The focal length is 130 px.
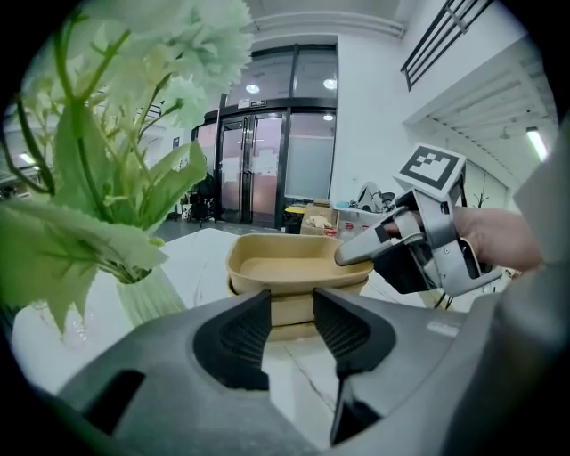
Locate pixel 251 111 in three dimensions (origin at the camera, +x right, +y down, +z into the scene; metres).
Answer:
(-0.847, -2.525, 2.404)

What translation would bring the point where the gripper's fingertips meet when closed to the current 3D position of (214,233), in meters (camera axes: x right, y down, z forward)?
(-0.293, -0.021, 0.358)

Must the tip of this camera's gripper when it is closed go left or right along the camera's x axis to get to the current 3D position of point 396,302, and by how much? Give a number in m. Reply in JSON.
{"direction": "right", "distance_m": 0.205}

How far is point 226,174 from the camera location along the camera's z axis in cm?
290.2

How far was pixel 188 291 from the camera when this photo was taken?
197 mm

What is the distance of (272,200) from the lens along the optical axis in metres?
2.833

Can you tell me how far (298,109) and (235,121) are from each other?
4.827ft

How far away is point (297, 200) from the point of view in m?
2.771

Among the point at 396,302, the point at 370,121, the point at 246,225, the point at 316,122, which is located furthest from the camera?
the point at 246,225

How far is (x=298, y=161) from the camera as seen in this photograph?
256.9cm

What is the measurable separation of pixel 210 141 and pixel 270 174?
192.6 cm

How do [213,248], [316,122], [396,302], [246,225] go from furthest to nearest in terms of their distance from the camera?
1. [246,225]
2. [316,122]
3. [213,248]
4. [396,302]

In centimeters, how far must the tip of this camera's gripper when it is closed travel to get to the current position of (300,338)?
10.5

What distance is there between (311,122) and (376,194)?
1.984 metres

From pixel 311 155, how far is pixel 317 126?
2.082 feet

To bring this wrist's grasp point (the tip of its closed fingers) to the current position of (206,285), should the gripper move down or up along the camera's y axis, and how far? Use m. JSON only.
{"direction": "down", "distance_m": 0.063}

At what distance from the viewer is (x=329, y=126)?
88.43 inches

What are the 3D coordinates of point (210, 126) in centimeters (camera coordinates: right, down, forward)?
(-204.7, -255.1, 272.4)

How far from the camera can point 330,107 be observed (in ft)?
6.705

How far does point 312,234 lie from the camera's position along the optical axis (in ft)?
5.489

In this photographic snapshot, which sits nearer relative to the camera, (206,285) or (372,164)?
(206,285)

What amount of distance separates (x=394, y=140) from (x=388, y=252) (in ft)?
9.496

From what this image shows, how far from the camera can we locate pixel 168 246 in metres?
0.331

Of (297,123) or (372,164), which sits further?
(297,123)

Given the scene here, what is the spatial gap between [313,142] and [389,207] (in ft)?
6.091

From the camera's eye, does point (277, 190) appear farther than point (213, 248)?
Yes

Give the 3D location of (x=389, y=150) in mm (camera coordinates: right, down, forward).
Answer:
(1778, -1342, 1885)
